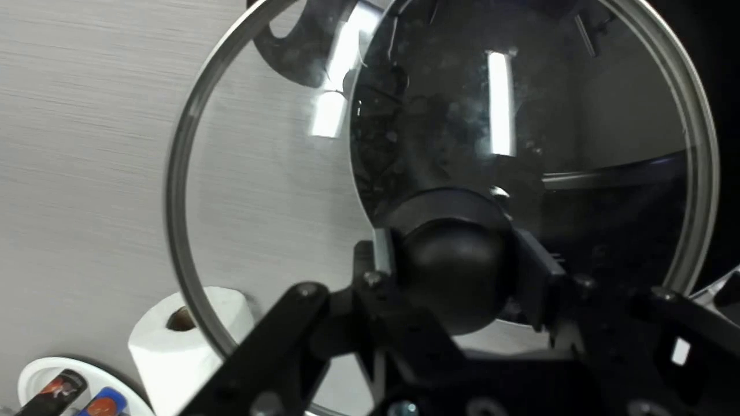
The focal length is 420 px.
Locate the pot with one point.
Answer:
[439, 127]

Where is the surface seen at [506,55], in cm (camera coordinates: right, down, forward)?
(6.1, -6.8, 18.8)

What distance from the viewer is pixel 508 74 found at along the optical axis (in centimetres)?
19.0

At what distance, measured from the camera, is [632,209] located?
0.208 m

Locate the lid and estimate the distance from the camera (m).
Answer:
[259,190], 0.405 m

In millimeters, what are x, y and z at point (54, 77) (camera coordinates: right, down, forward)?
(-293, -122, 395)

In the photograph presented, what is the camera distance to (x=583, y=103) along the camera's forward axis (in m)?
0.194

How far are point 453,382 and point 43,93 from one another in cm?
48.3

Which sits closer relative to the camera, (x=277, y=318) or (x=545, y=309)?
(x=277, y=318)

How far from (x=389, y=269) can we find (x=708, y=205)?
0.174 m

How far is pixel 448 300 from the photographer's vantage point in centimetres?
15.6

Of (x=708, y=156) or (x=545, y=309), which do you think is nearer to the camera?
(x=545, y=309)

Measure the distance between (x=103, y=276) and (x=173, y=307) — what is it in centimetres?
12.8

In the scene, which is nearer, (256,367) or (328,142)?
(256,367)

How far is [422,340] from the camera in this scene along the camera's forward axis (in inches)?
3.65

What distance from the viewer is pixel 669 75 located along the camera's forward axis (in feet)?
0.618

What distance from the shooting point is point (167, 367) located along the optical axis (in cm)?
38.1

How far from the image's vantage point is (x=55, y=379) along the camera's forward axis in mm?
555

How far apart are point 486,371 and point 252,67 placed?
0.334 metres
